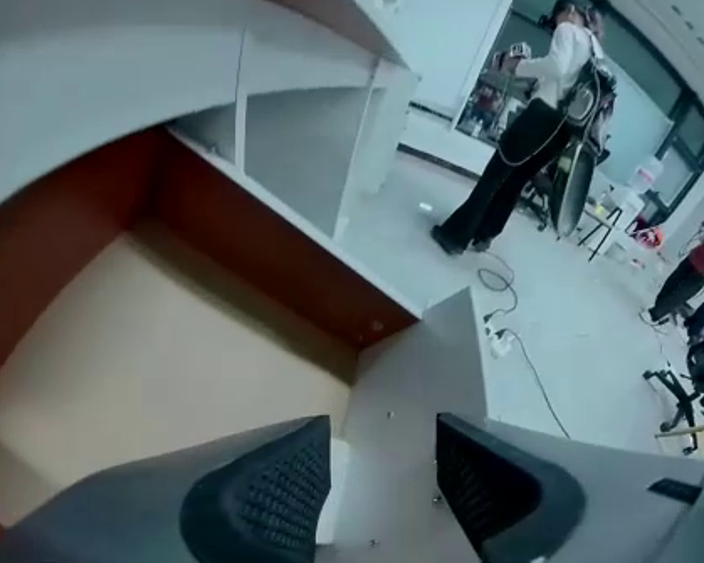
Point (343, 142) — depth?
=> approximately 0.62 metres
Can you see whether point (210, 357) or point (377, 256) is farther from the camera?
=> point (377, 256)
What's the depth of point (499, 301) in this frame?
=> approximately 1.30 metres
How much distance lies between point (605, 244) and point (499, 301), point to point?
=> approximately 2.29 metres
Quick one: depth of point (437, 249)?
=> approximately 1.49 metres
What's the depth to point (619, 239)?
=> approximately 1.99 metres
